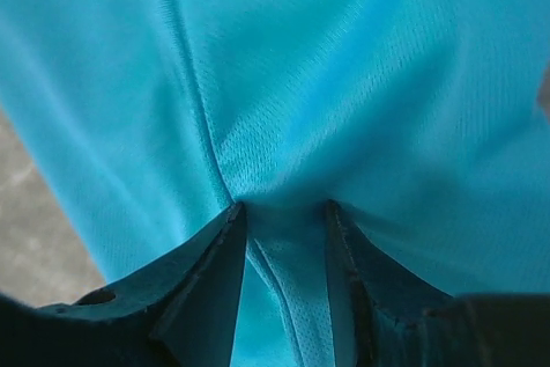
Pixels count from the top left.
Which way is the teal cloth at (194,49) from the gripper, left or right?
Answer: left
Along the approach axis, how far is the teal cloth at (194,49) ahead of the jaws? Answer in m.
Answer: 0.037 m
